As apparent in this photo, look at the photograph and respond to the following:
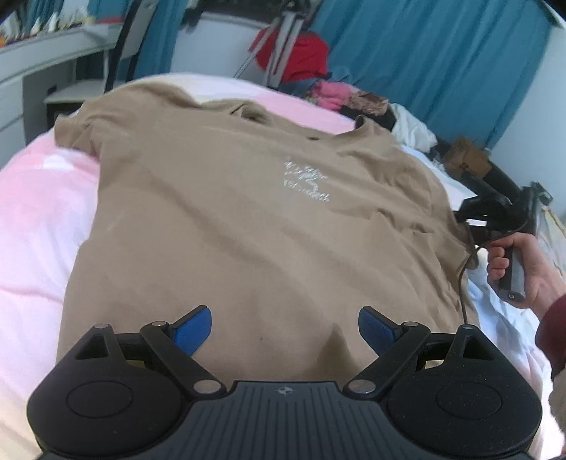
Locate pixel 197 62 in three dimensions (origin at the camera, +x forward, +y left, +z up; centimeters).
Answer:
(130.0, 56.8, 116.5)

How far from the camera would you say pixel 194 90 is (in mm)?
388

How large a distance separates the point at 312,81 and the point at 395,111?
46.7cm

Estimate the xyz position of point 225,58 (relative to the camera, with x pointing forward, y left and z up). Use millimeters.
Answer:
(1304, 381, 1162)

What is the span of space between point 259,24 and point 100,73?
106.1 centimetres

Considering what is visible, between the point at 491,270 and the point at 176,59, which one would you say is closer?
the point at 491,270

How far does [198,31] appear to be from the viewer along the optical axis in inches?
45.64

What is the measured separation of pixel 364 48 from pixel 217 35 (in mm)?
900

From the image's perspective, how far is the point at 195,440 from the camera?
0.140ft

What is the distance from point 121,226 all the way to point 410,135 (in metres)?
1.324

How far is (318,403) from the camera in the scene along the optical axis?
0.055m

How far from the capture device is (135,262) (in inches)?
6.25

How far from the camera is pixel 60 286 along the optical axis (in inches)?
4.66

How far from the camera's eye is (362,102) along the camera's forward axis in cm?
120.5

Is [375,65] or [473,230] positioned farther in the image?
[375,65]

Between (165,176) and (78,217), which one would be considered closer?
(78,217)

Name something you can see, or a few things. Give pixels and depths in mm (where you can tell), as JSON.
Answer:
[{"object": "tan T-shirt", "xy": [255, 219]}, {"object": "white desk", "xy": [46, 71]}, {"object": "red garment", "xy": [297, 57], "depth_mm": 1041}, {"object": "pink bed sheet", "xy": [39, 219]}]

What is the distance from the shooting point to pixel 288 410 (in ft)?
0.174
